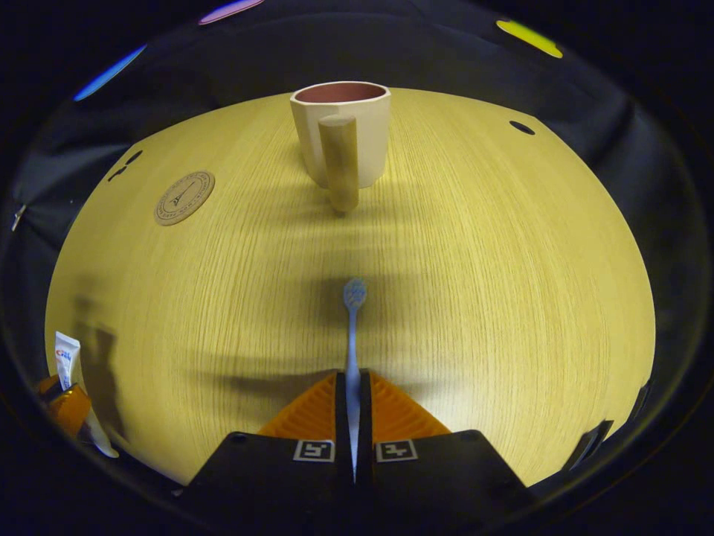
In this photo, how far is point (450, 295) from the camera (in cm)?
16.8

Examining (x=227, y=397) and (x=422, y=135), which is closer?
(x=227, y=397)

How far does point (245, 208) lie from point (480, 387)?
266mm

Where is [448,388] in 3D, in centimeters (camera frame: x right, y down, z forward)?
(6.5, 9.4, 13.8)

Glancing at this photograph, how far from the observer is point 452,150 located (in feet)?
0.805

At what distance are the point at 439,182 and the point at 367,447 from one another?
24.7 centimetres

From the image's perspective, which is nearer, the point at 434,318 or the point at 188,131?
the point at 434,318

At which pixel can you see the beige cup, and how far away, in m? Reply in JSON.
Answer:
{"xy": [341, 131], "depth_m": 0.110}

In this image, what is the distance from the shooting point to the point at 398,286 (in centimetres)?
17.1

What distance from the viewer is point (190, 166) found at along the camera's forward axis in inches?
9.76

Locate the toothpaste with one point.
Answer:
(67, 356)

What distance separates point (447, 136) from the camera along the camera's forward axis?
26.0 cm

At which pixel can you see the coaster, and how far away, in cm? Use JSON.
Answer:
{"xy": [184, 198], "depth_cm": 21.7}

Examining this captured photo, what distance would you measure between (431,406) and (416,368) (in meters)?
0.034

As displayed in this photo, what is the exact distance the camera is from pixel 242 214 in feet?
0.669

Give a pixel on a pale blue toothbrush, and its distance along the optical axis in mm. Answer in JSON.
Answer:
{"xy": [351, 328], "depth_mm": 156}

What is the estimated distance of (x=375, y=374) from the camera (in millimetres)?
131

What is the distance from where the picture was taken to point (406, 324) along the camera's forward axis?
0.523 feet

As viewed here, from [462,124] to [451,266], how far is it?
287 mm

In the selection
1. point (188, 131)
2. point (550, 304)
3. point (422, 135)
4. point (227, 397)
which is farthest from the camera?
point (188, 131)

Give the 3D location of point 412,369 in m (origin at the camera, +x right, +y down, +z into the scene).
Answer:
(0.038, 0.078, 0.145)
